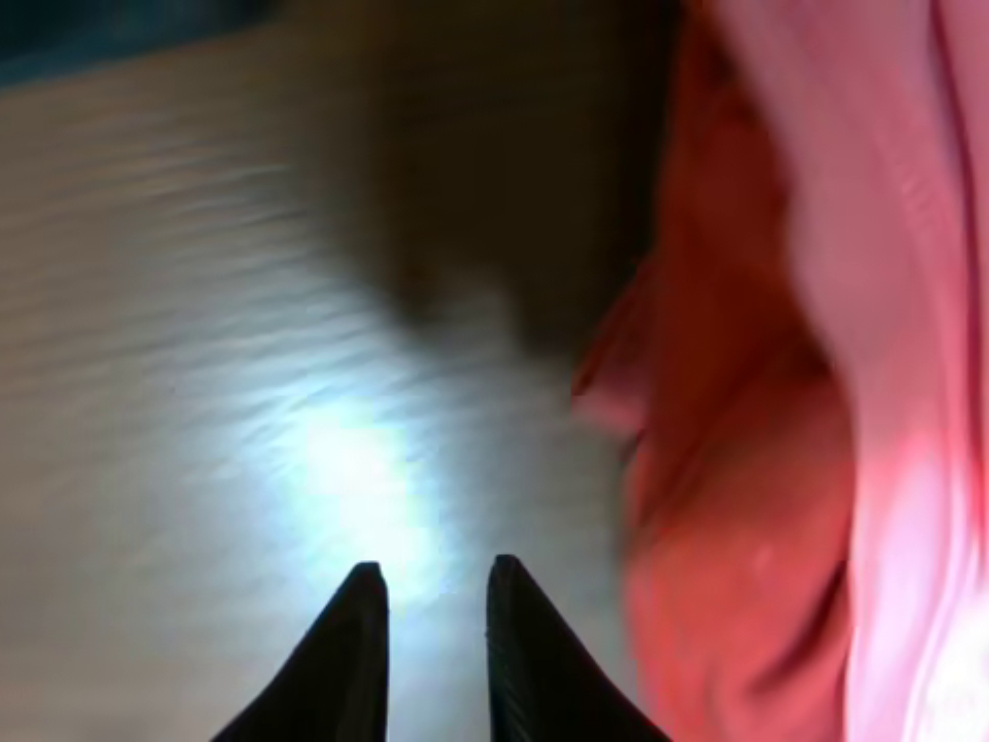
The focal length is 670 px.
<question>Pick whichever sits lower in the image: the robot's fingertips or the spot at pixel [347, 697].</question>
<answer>the spot at pixel [347, 697]</answer>
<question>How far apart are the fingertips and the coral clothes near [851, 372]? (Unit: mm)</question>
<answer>72</answer>
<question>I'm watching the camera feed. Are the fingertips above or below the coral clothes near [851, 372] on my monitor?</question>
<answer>below</answer>
